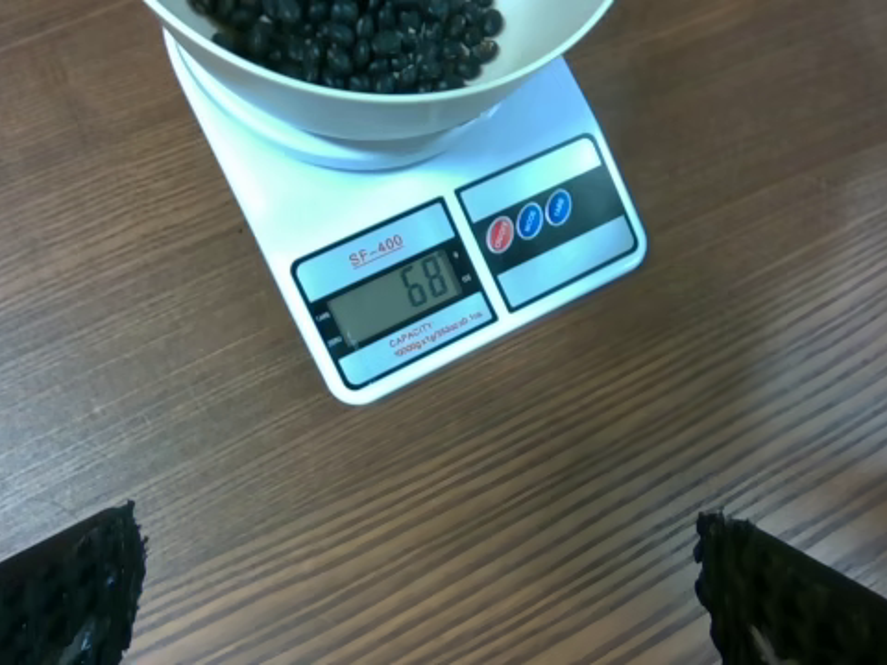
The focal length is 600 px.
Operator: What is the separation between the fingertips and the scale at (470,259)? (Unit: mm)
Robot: About 165 mm.
